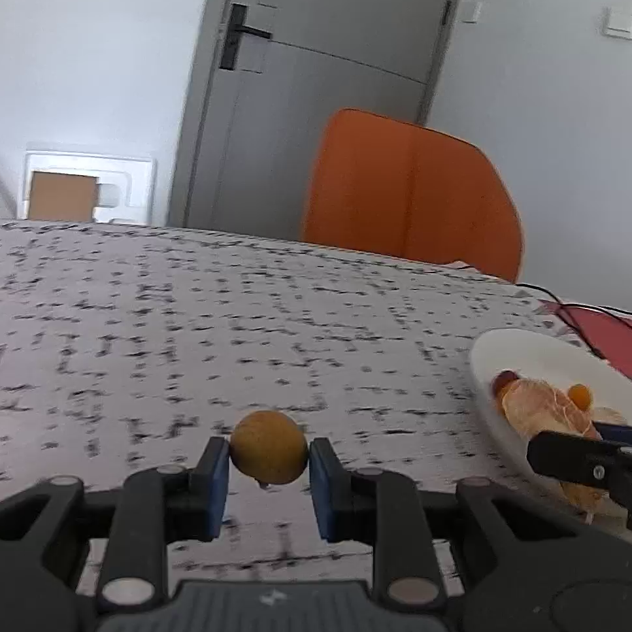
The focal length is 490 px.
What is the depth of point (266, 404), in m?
0.280
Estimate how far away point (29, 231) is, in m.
0.425
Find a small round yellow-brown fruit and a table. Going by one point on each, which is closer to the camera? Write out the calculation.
Small round yellow-brown fruit: pixel (268, 447), depth ≈ 14.2 cm
Table: pixel (120, 341), depth ≈ 30.3 cm
Depths: 14.2 < 30.3
Closer: small round yellow-brown fruit
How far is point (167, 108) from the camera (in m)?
1.483
